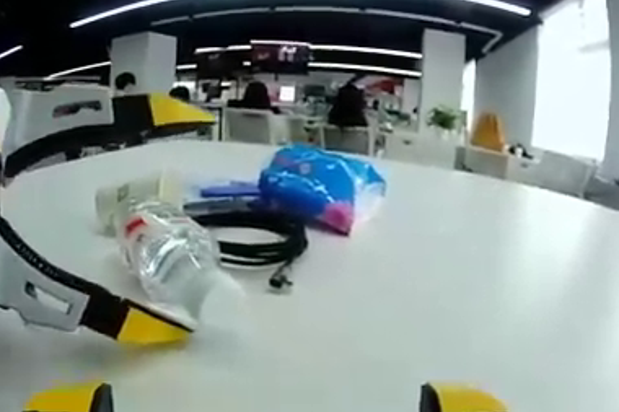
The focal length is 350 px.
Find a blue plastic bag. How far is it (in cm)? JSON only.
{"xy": [331, 189], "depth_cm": 39.9}
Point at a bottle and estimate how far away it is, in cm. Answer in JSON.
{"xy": [171, 254], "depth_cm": 22.2}
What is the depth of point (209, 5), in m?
4.853
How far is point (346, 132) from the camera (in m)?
2.845
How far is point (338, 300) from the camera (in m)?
0.264
